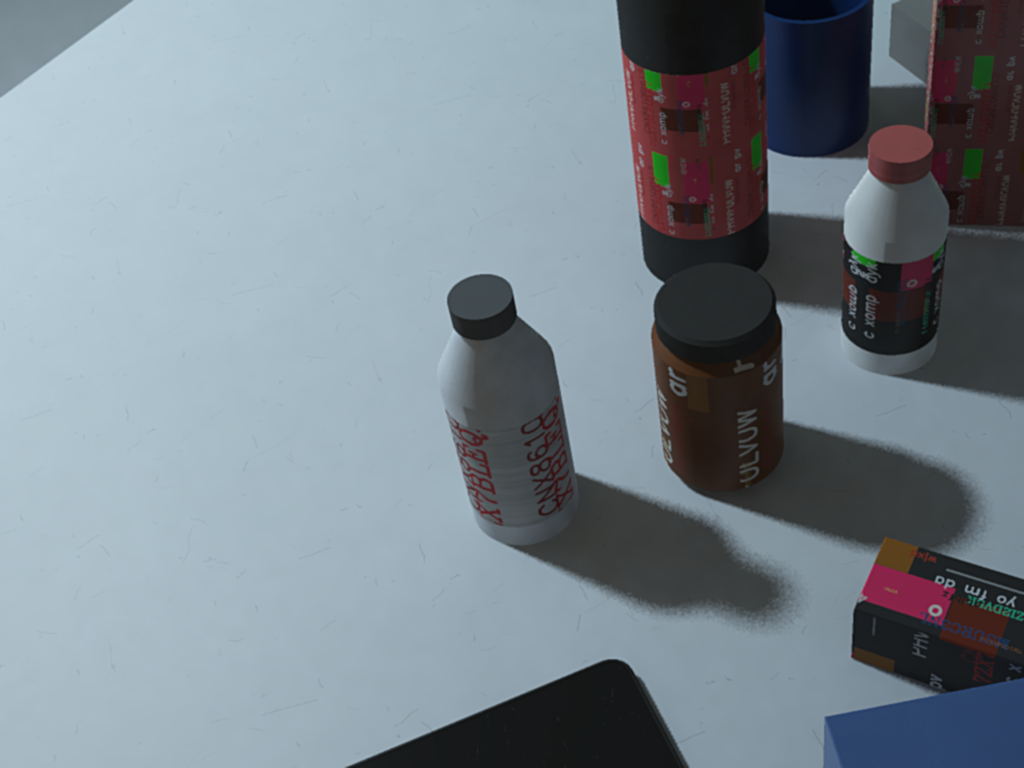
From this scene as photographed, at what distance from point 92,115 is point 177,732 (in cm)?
55.9

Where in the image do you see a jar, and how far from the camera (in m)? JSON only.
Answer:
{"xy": [719, 376], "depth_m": 0.644}

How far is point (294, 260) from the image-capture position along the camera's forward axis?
2.928ft

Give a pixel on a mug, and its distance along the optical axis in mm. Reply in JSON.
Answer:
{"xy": [817, 74], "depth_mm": 842}

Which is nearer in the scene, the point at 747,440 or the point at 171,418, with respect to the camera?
the point at 747,440

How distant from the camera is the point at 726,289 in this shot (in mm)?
655

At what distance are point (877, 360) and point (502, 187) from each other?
28.8 cm

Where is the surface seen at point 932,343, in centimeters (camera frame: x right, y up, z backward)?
(22.6, 2.2, -74.5)

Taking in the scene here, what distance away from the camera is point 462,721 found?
63.1cm

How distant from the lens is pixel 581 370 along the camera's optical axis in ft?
2.58

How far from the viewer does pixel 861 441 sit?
72.0cm

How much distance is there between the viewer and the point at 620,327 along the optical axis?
80.5cm

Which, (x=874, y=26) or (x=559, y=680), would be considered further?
(x=874, y=26)

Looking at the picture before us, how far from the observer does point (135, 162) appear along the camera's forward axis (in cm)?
99.7

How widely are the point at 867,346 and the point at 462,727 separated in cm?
29.7

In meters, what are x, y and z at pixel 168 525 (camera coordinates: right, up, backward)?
(-0.186, -0.077, -0.751)

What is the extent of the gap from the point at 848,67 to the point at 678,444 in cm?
29.6

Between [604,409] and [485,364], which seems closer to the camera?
[485,364]

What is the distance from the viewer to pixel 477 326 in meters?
0.61
